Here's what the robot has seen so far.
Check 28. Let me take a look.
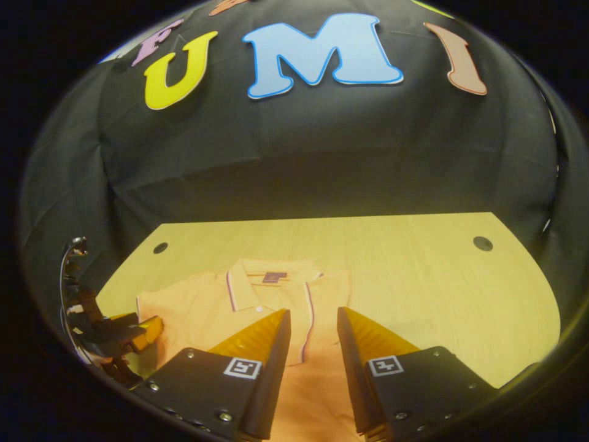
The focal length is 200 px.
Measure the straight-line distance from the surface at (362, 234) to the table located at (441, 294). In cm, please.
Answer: Roughly 21.1 centimeters in a straight line.
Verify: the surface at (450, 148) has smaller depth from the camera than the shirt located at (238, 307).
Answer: no
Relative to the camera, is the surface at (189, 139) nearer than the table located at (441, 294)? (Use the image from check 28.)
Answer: no
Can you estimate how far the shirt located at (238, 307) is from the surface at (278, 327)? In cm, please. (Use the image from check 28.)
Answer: I get 17.9 centimeters.
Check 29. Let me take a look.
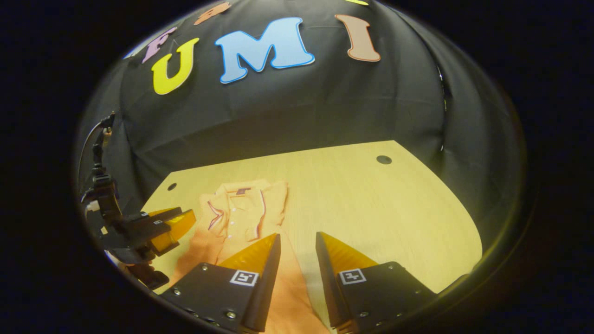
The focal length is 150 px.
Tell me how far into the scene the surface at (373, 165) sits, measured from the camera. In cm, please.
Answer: It's 40.0 centimeters away.
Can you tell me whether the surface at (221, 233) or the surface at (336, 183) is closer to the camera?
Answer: The surface at (221, 233) is nearer the lens.
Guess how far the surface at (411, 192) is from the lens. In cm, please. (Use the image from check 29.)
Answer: The camera is 28.2 centimeters from the surface at (411, 192).
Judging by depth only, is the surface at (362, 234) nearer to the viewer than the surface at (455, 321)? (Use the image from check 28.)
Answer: no
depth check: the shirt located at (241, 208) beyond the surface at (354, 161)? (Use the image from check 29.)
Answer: no
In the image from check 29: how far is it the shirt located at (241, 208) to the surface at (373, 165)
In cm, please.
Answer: I'd say 38.4 centimeters.
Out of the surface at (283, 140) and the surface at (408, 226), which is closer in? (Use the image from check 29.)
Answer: Pretty sure it's the surface at (408, 226).
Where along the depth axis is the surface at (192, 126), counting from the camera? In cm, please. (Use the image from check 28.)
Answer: 42.7 centimeters or so.
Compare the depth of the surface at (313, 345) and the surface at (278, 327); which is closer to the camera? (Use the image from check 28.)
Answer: The surface at (278, 327) is nearer the lens.
